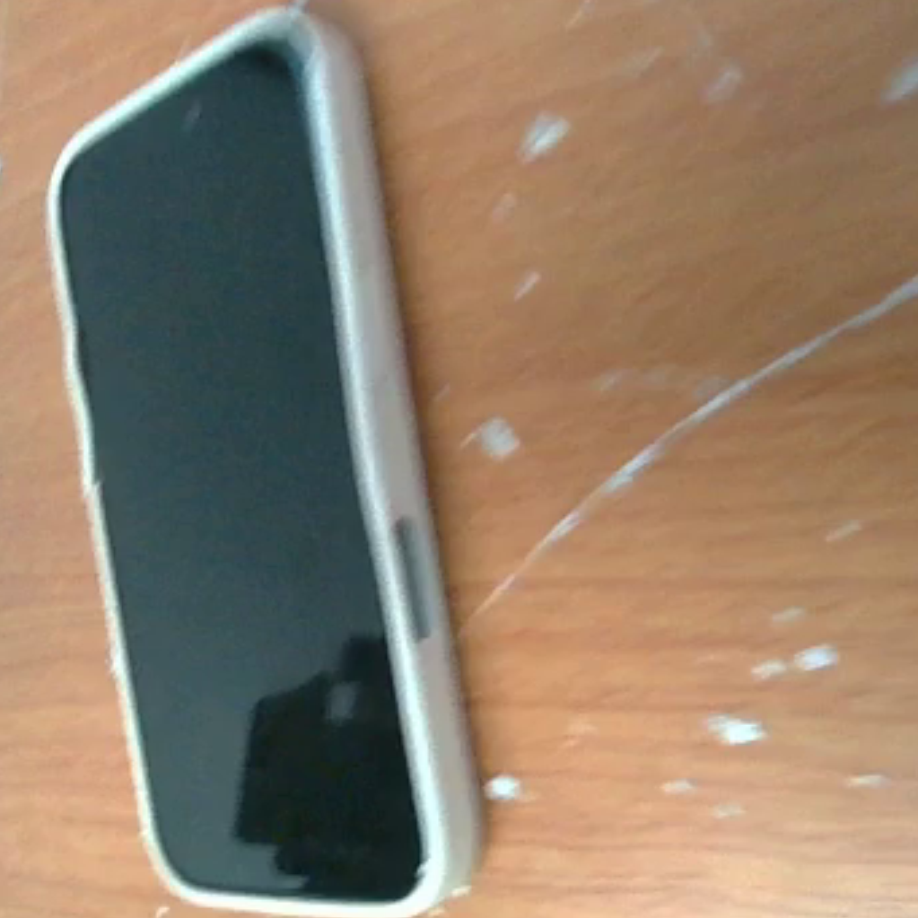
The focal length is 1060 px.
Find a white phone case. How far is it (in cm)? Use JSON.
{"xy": [340, 138], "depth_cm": 16.8}
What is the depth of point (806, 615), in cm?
14.0
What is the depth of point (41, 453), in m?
0.239
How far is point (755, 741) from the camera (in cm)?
14.5
